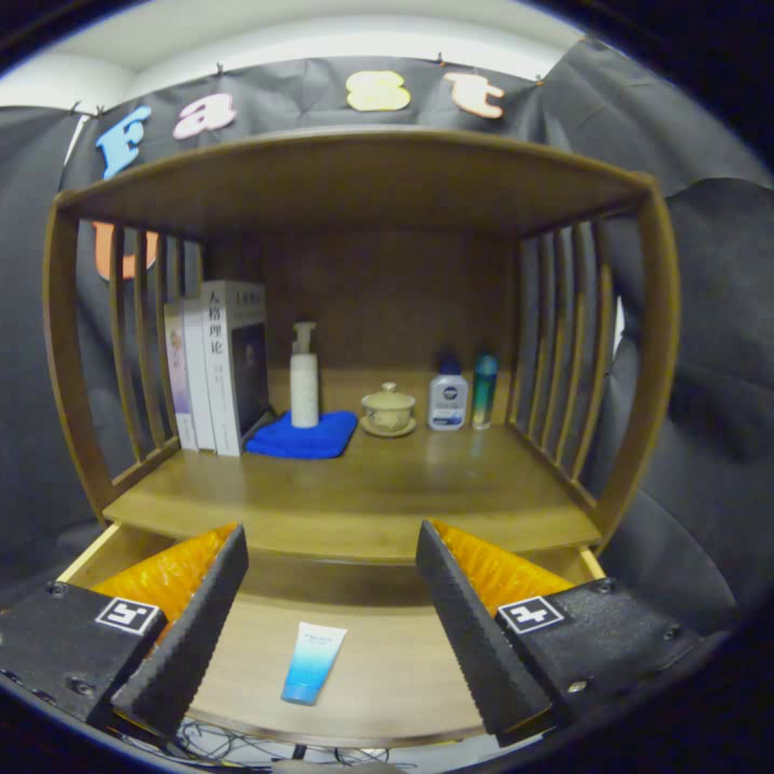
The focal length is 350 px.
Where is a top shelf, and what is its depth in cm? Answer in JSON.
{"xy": [360, 177], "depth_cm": 26.9}
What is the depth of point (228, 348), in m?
0.42
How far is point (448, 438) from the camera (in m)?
0.52
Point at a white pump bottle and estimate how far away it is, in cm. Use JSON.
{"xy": [304, 378], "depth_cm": 53.9}
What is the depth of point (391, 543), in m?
0.28
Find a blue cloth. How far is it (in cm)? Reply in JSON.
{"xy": [303, 435], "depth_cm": 50.1}
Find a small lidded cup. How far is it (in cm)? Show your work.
Pixel: (388, 410)
Opposite edges: (362, 410), (415, 410)
Span in pixels = 415 - 362 = 53 px
Physical span ~ 7.9 cm
Distance from the camera = focal length * physical span / span in pixels = 350 * 7.9 / 53 = 52.2 cm
